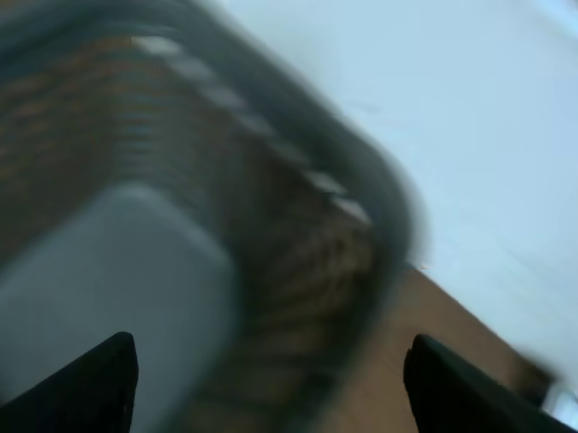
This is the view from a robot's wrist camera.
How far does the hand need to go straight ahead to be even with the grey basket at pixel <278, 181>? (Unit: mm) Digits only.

252

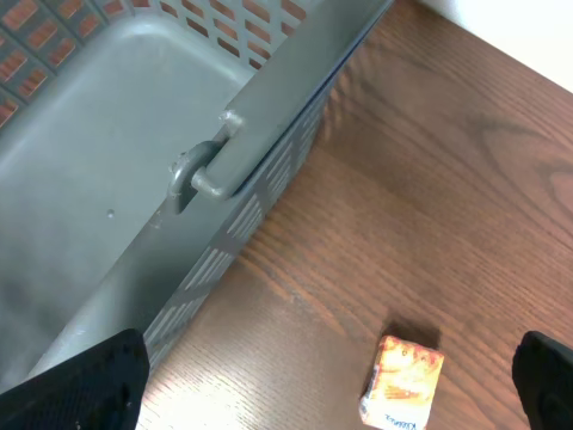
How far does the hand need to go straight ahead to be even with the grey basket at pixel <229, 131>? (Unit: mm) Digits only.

96

